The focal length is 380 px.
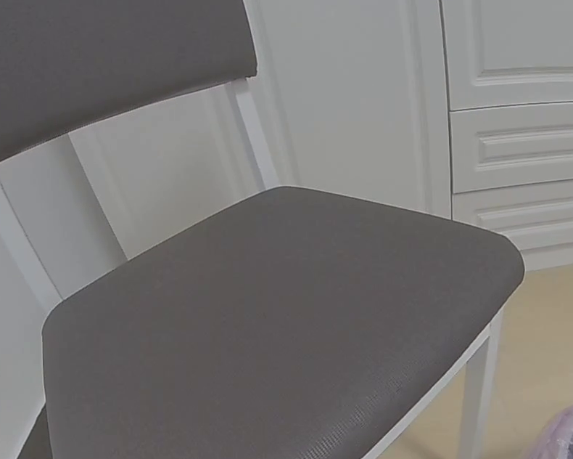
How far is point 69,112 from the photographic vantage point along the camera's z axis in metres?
0.383

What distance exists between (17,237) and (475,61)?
2.605ft

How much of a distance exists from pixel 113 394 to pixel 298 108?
63.1 cm

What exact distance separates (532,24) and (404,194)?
445 mm

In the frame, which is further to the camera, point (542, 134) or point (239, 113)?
point (542, 134)

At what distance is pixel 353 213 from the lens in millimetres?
403

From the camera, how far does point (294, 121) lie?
0.757 metres

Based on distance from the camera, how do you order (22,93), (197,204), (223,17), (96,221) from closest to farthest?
(22,93) < (223,17) < (197,204) < (96,221)

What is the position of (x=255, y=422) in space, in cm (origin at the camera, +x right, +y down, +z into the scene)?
(-1.9, 10.7, 19.4)

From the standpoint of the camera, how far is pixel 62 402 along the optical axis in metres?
0.248

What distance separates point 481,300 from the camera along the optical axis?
0.241 metres

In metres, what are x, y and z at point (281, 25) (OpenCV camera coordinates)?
(-0.017, -0.380, 0.674)

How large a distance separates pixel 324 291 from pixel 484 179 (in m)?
0.649

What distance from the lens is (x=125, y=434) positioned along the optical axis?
0.675 feet

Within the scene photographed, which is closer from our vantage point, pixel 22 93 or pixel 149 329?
pixel 149 329

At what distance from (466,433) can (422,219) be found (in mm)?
293

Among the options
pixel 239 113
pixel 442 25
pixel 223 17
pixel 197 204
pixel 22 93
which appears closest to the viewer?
pixel 22 93

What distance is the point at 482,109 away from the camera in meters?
0.700

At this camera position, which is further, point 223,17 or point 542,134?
point 542,134

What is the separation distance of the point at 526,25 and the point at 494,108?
0.182 meters

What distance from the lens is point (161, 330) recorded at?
0.976 ft

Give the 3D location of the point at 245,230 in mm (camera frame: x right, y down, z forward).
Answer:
(-46, 1, 427)

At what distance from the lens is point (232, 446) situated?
182 millimetres
